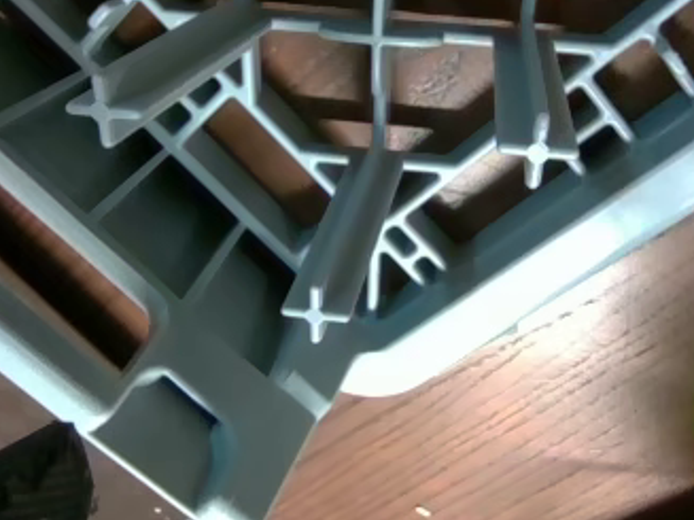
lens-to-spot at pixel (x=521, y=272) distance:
0.19 m
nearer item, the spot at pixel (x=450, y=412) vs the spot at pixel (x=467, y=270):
the spot at pixel (x=467, y=270)
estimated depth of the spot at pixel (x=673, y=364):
0.24 m
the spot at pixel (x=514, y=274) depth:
0.19 m
